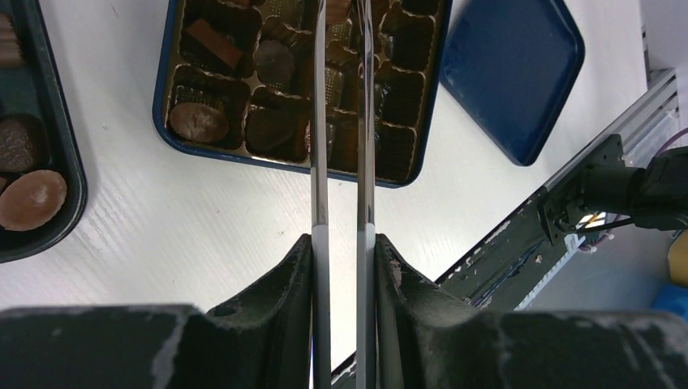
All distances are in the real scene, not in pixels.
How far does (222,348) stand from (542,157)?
47.9cm

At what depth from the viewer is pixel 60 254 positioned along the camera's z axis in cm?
21.4

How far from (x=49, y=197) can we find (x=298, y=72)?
0.163 meters

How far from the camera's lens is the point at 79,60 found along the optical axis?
0.674 ft

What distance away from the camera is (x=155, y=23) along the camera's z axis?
0.222 m

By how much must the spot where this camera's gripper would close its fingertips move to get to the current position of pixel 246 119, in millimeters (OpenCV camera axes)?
(-63, -67, 70)

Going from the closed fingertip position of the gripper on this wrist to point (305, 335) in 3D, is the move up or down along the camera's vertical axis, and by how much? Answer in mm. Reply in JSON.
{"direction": "down", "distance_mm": 20}

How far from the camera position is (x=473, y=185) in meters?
0.384

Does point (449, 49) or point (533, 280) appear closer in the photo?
point (449, 49)

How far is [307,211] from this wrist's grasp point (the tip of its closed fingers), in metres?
0.146

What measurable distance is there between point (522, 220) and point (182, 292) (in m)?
0.383

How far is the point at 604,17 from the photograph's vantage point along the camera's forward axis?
468 millimetres

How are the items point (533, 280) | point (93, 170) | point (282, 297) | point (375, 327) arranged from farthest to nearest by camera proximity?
1. point (533, 280)
2. point (93, 170)
3. point (375, 327)
4. point (282, 297)

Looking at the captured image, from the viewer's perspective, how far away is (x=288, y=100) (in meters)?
0.231

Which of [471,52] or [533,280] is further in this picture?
[533,280]

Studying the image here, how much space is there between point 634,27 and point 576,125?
0.631 ft

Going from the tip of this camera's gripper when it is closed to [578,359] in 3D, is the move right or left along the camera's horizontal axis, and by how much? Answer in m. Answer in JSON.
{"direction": "right", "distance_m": 0.022}

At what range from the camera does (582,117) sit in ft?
1.553

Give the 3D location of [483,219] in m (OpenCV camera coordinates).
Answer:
(0.154, 0.027, 0.401)

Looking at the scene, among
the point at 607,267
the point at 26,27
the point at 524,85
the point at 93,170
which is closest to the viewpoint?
the point at 26,27

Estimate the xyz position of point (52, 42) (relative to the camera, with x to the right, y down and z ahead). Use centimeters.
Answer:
(-17.0, -8.8, 19.9)

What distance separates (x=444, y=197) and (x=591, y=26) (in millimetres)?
326

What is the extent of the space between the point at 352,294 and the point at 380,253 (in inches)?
8.71

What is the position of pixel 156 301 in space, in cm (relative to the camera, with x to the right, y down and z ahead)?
(-13.6, 7.4, 24.4)

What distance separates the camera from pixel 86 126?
0.694 ft

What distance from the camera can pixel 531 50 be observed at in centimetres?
40.1

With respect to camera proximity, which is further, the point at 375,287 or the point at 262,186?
the point at 262,186
